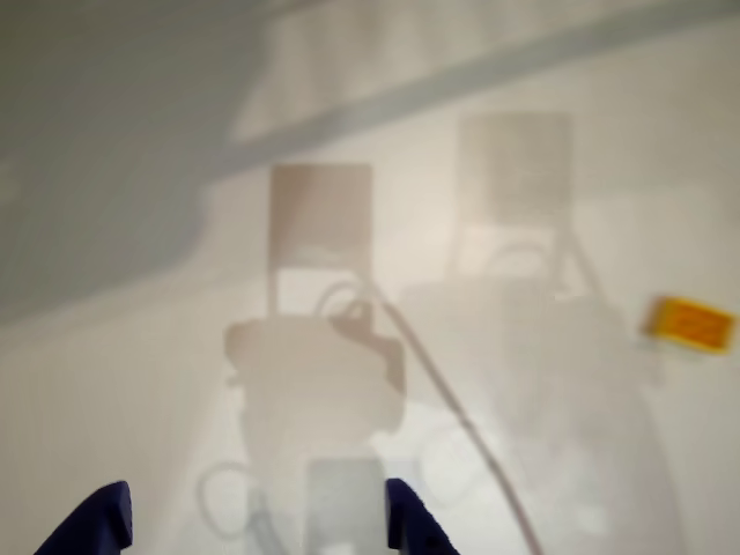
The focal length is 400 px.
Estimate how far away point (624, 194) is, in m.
0.19
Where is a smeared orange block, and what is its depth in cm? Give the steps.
Position in the image: (693, 323)
Endpoints: (682, 345), (695, 301)
Size in the image = sqrt((695 - 682)^2 + (345 - 301)^2) = 46 px
Actual size: about 2.1 cm
Depth = focal length * actual size / size in the image = 400 * 2.1 / 46 = 18.3 cm
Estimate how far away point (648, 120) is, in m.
0.19
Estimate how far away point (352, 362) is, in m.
0.21
